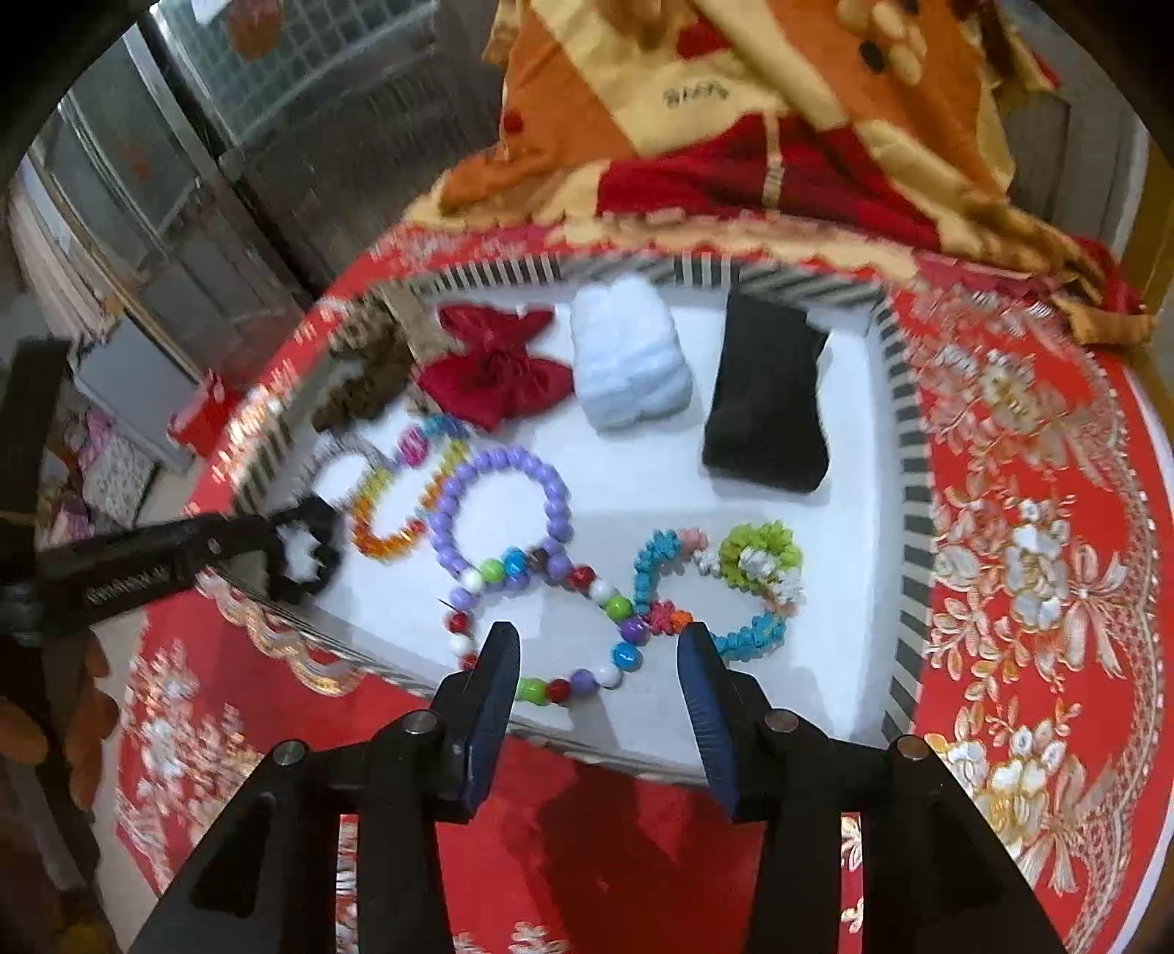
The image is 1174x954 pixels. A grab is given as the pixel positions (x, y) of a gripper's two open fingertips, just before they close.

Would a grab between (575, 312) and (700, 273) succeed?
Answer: No

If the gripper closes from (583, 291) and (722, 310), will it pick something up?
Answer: No

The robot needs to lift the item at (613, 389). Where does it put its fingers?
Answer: [[558, 376], [694, 343]]

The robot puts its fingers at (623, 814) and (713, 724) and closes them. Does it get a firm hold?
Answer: Yes

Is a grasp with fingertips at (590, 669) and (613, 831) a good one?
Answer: Yes

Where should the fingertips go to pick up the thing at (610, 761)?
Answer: [[605, 790], [626, 719]]

